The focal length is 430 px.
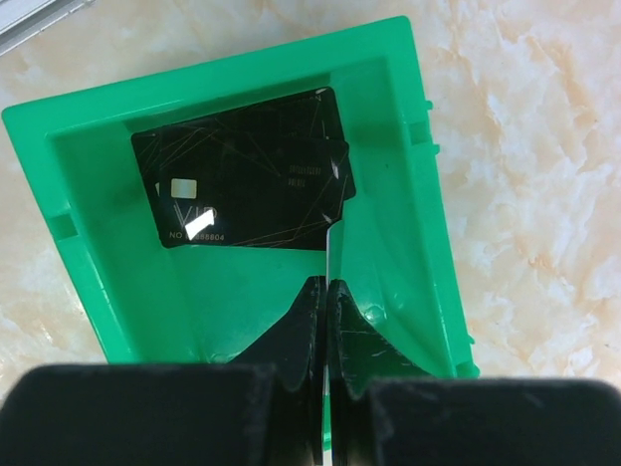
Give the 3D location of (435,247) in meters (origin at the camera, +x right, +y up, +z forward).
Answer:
(0.042, -0.005, 0.143)

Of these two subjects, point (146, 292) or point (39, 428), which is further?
point (146, 292)

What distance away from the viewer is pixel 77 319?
0.211 m

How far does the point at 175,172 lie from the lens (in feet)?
0.614

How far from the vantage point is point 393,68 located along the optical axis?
0.129 metres

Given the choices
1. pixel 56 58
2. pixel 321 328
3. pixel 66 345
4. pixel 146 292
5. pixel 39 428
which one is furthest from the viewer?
pixel 66 345

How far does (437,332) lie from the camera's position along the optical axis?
0.155 metres

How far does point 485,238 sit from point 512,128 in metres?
0.060

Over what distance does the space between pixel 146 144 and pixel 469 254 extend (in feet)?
0.563

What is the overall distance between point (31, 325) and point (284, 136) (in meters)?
0.151

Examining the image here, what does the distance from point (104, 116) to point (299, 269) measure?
0.401 feet

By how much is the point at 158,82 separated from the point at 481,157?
0.545 feet

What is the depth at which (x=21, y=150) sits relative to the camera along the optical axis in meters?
0.120

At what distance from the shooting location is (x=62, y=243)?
0.127 metres

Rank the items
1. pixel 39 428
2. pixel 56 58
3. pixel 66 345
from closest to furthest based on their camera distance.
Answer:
1. pixel 39 428
2. pixel 56 58
3. pixel 66 345

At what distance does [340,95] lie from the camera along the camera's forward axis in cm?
19.5

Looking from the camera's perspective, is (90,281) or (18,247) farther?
(18,247)

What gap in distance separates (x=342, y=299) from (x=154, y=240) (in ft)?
0.346

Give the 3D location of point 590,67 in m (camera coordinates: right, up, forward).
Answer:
(0.148, 0.088, 0.221)

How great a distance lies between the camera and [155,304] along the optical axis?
0.558ft

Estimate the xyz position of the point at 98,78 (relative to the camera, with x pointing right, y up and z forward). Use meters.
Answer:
(-0.093, 0.067, 0.190)

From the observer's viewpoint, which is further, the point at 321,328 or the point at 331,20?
the point at 331,20

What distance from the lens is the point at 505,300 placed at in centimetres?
24.4
